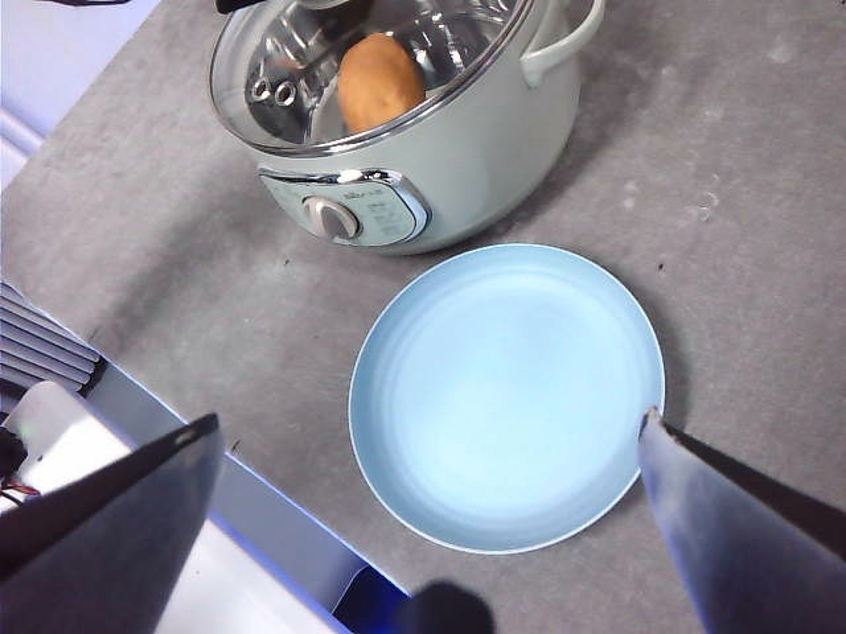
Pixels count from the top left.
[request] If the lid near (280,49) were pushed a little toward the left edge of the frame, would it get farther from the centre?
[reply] Yes.
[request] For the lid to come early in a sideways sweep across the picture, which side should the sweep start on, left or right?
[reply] Left.
